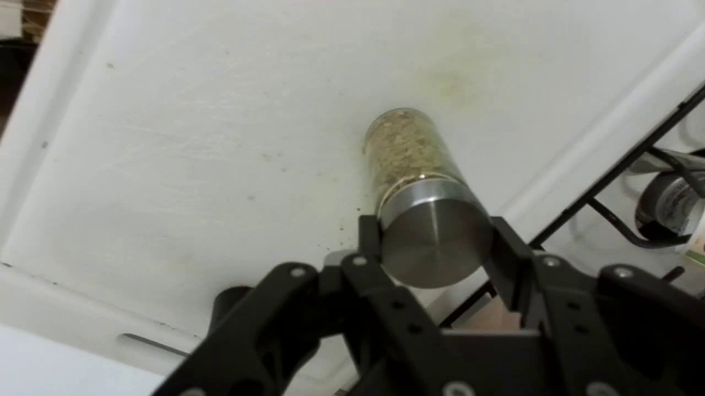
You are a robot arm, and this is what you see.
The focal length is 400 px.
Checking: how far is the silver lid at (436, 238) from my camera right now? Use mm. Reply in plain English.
The camera depth at the silver lid at (436, 238) is 152 mm.
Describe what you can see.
My black gripper is holding a clear jar of dried, flaky contents by its silver lid over a scuffed white surface, with a black wire rack off to the right.
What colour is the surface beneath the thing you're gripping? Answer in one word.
White
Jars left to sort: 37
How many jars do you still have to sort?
37 jars
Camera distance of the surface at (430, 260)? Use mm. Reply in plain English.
The z-distance from the camera to the surface at (430, 260) is 155 mm.
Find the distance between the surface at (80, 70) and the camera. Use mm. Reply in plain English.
The distance between the lens and the surface at (80, 70) is 200 mm.
